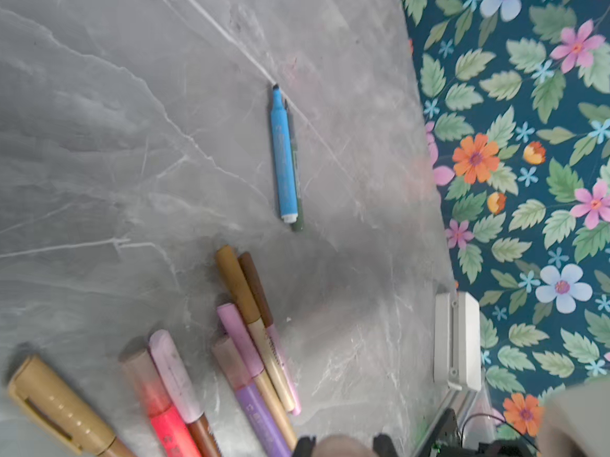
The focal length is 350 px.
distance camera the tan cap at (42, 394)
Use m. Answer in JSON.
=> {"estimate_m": 0.167}
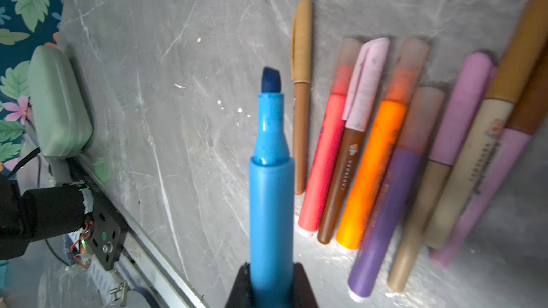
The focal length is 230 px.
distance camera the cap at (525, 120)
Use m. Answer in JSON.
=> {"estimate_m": 0.113}
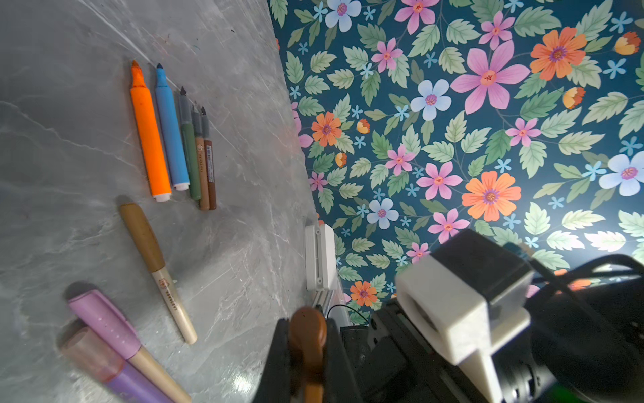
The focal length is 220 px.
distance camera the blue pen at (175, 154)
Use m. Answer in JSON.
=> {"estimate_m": 0.229}
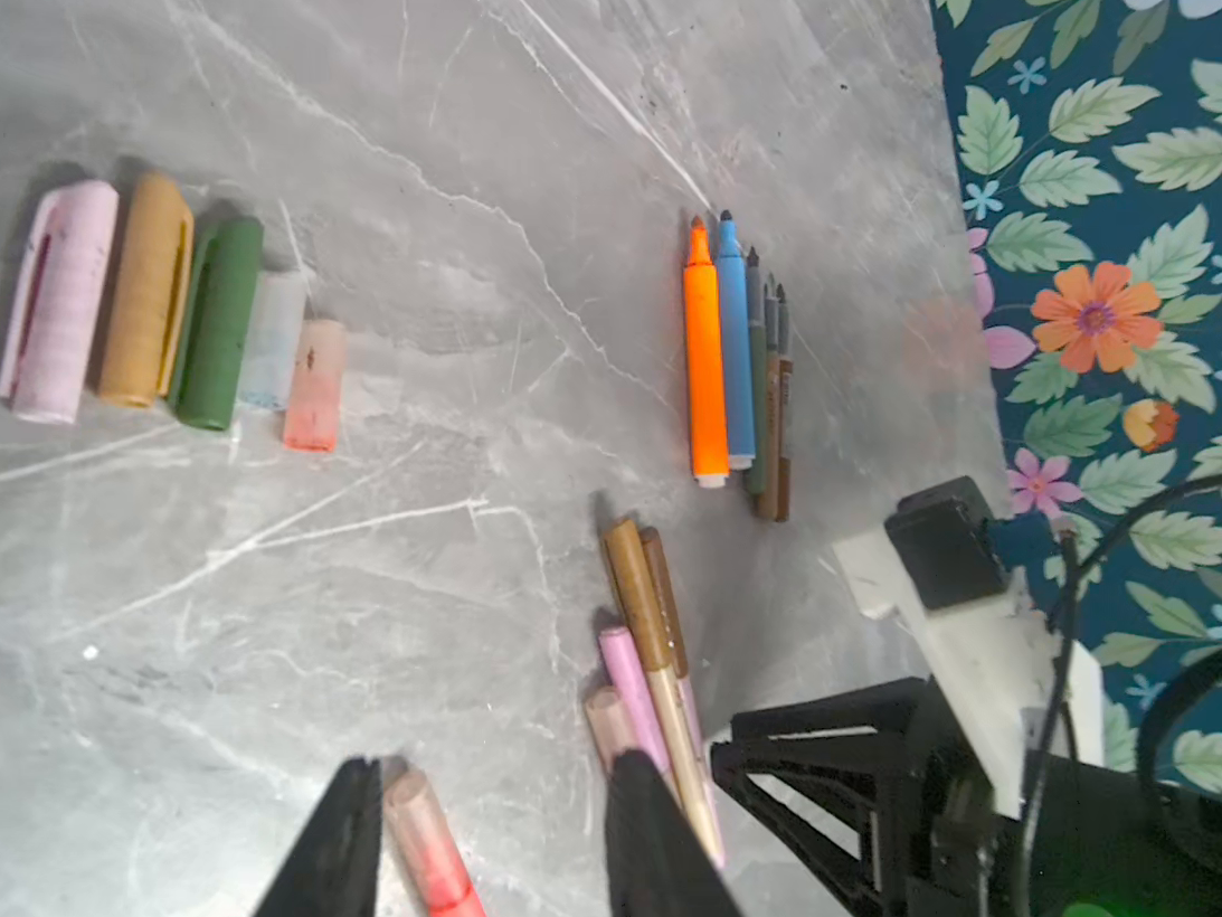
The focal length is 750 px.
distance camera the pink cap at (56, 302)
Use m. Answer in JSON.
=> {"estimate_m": 0.182}
